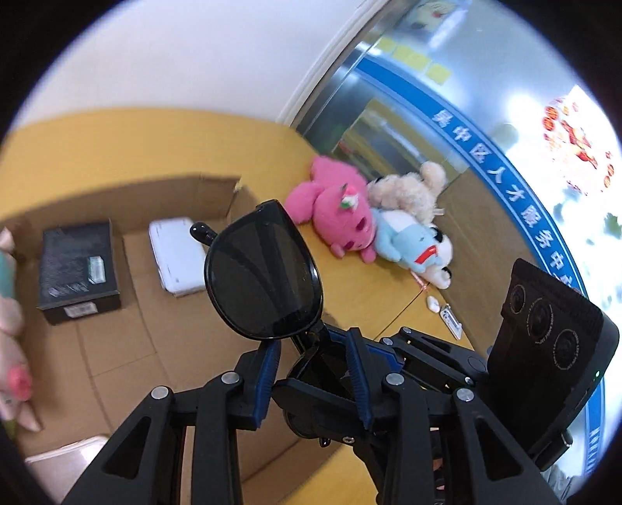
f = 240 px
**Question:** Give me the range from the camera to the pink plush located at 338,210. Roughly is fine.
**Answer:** It's 17 inches away.

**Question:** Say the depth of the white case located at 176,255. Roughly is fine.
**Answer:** Approximately 10 inches.

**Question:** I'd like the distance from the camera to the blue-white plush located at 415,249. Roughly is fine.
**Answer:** 19 inches.

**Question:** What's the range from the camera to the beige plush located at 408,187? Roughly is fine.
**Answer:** 20 inches, roughly.

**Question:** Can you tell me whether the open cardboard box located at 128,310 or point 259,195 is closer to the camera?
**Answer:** The open cardboard box located at 128,310 is in front.

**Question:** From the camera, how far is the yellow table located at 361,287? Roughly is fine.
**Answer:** About 19 inches.

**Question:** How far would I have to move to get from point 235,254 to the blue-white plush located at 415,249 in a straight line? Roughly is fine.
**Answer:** 18 inches

